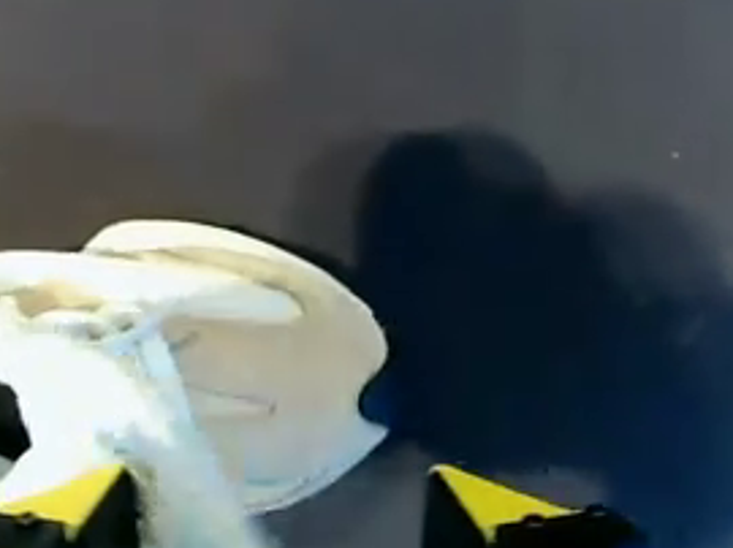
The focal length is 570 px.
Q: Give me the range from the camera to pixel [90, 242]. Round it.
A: Depth: 20 centimeters.
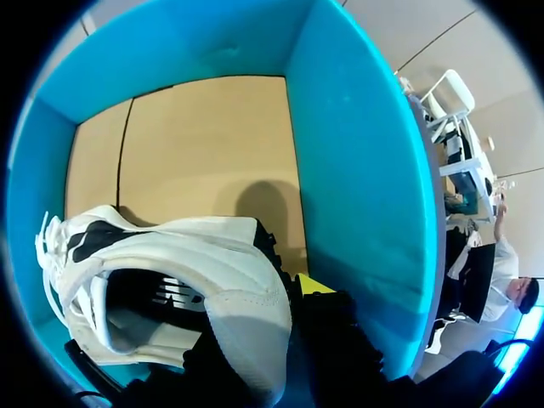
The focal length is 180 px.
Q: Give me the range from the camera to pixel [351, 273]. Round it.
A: Depth: 10 centimeters.
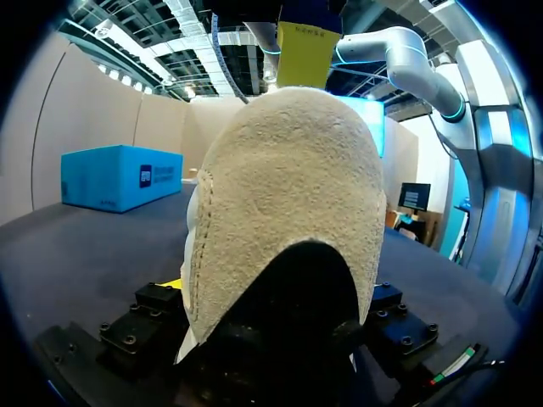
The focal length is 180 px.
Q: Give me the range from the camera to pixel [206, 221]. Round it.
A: Depth: 6 centimeters.
